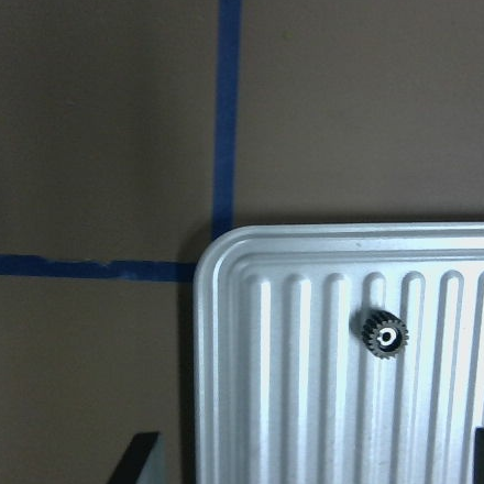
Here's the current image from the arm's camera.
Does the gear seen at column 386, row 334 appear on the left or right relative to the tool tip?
Right

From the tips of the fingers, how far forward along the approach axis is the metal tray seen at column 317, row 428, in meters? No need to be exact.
About 0.11 meters

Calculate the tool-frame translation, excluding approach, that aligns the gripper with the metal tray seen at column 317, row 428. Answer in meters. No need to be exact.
0.01 meters to the right / 0.05 meters down

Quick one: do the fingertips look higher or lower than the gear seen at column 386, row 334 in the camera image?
Lower

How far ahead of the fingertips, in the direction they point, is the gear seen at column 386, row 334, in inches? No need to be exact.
About 4 inches

